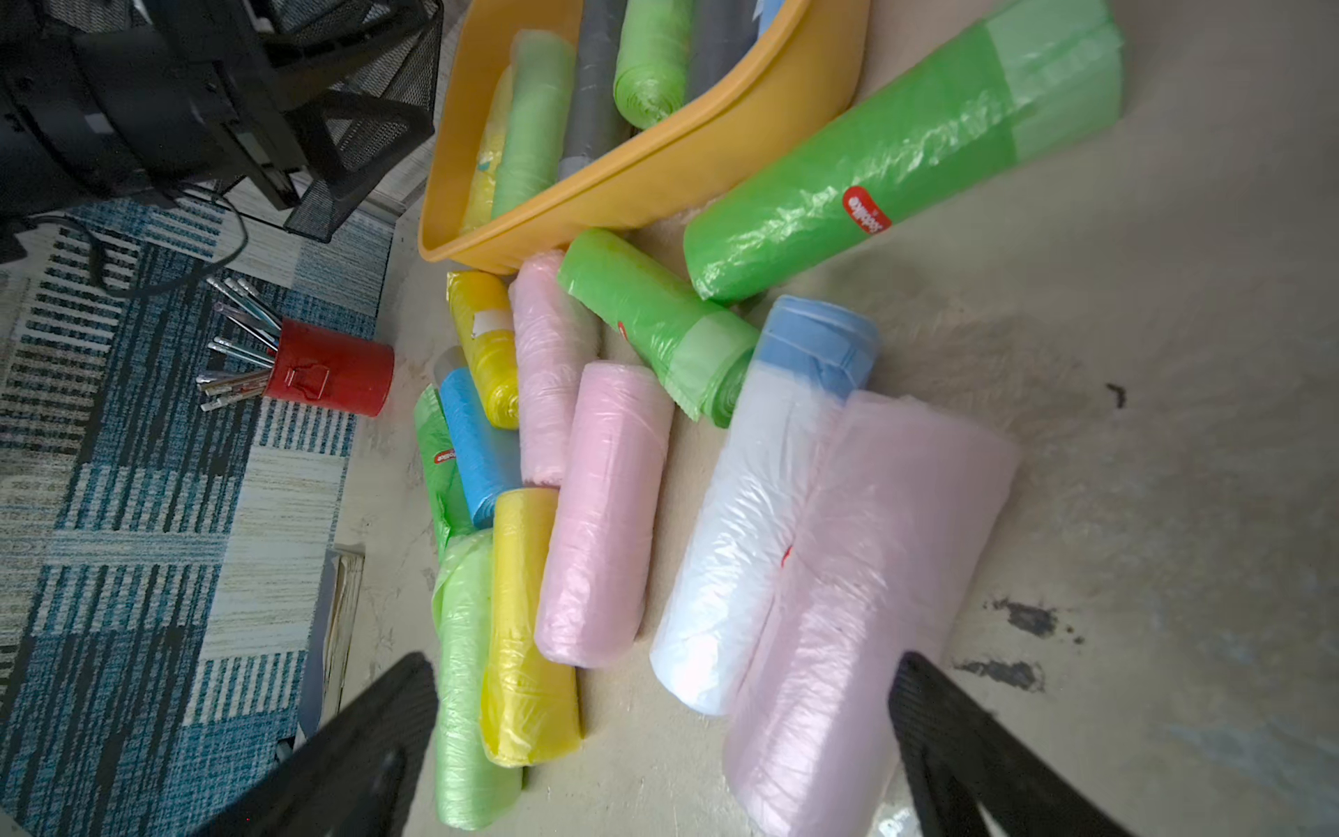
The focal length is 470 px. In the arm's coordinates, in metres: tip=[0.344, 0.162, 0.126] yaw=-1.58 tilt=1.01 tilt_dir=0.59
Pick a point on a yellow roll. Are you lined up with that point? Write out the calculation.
Yellow roll: pixel (527, 713)
Going straight down, the gripper lands at: (812, 650)
Gap right in the image ~ -0.165 m
Gap up in the image ~ -0.044 m
Image right, in the arm's axes = (cos(yaw), sin(yaw)) = (cos(-1.58), sin(-1.58)) = (-0.009, -1.000)
Image up, in the arm's axes = (-sin(yaw), cos(yaw)) = (1.000, -0.009)
Move = gap right * image right + gap up * image up = -0.165 * (-0.009, -1.000) + (-0.044) * (1.000, -0.009) = (-0.043, 0.165) m
Goal = tip + move = (0.344, 0.162) + (-0.043, 0.165) = (0.301, 0.327) m
Distance to move = sqrt((-0.043)**2 + 0.165**2) = 0.171 m
Lined up (within 0.02 m)? 0.171 >= 0.02, so no
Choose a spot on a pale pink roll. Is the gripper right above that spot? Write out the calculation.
Pale pink roll: pixel (593, 594)
Going straight down, the gripper lands at: (812, 650)
Gap right in the image ~ -0.110 m
Gap up in the image ~ 0.012 m
Image right, in the arm's axes = (cos(yaw), sin(yaw)) = (cos(-1.58), sin(-1.58)) = (-0.009, -1.000)
Image up, in the arm's axes = (-sin(yaw), cos(yaw)) = (1.000, -0.009)
Move = gap right * image right + gap up * image up = -0.110 * (-0.009, -1.000) + 0.012 * (1.000, -0.009) = (0.013, 0.110) m
Goal = tip + move = (0.344, 0.162) + (0.013, 0.110) = (0.357, 0.272) m
Distance to move = sqrt(0.013**2 + 0.110**2) = 0.111 m
Lined up (within 0.02 m)? 0.111 >= 0.02, so no
